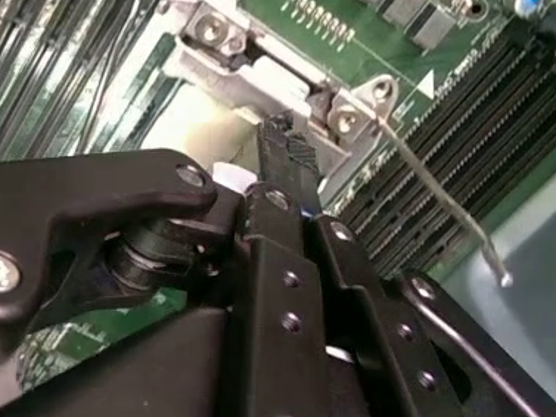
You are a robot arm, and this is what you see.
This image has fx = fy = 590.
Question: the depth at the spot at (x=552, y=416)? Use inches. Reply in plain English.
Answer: The spot at (x=552, y=416) sits 4.1 inches from the camera.

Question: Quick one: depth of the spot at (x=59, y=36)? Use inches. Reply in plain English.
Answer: The camera depth at the spot at (x=59, y=36) is 6.0 inches.

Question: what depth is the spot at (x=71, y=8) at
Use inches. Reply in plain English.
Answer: In camera coordinates, the spot at (x=71, y=8) has a depth of 5.9 inches.

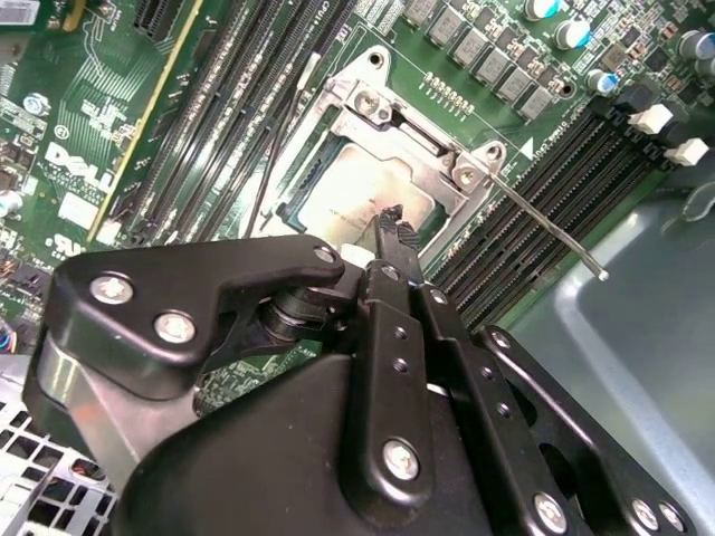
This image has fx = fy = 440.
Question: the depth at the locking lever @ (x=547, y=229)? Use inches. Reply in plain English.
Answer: The locking lever @ (x=547, y=229) sits 7.0 inches from the camera.

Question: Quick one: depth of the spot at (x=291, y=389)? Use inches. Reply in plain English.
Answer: The camera depth at the spot at (x=291, y=389) is 3.0 inches.

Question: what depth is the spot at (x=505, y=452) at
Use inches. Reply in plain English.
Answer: In camera coordinates, the spot at (x=505, y=452) has a depth of 2.9 inches.

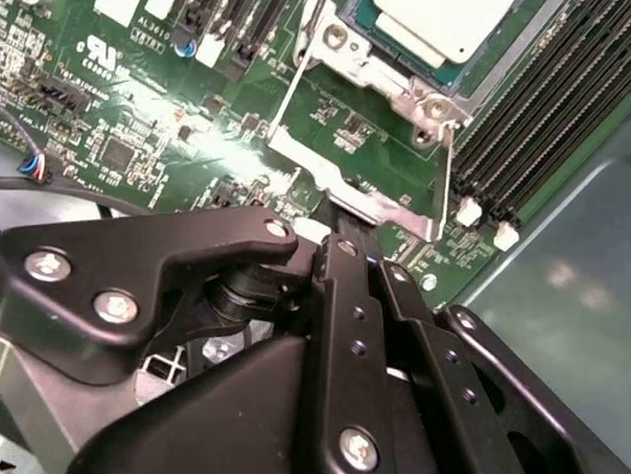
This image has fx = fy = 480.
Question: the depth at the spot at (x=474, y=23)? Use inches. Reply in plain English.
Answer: The spot at (x=474, y=23) sits 6.5 inches from the camera.

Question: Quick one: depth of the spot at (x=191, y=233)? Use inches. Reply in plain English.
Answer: The camera depth at the spot at (x=191, y=233) is 3.9 inches.

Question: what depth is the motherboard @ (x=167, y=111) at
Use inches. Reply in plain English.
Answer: In camera coordinates, the motherboard @ (x=167, y=111) has a depth of 7.3 inches.

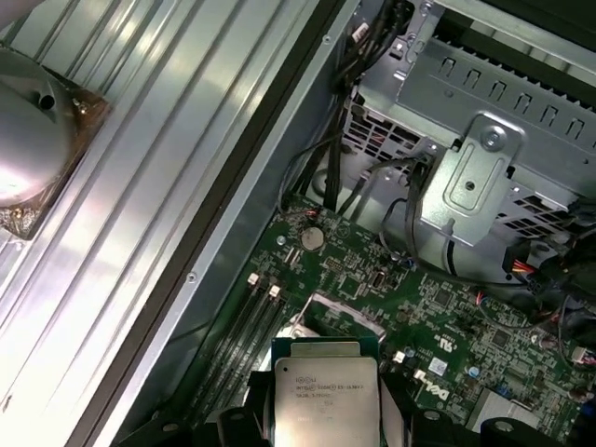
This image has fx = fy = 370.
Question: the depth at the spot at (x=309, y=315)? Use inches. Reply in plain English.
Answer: The spot at (x=309, y=315) sits 12.6 inches from the camera.

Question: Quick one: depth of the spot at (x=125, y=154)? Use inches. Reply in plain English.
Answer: The camera depth at the spot at (x=125, y=154) is 14.5 inches.

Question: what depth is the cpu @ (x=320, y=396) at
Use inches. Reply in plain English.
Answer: In camera coordinates, the cpu @ (x=320, y=396) has a depth of 5.8 inches.

